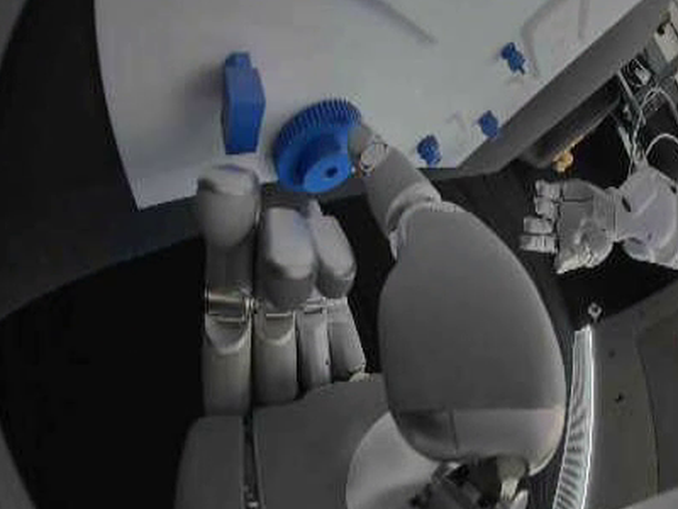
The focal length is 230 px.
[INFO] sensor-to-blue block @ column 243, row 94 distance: 2.4 inches
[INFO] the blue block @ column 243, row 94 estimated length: 1.2 inches
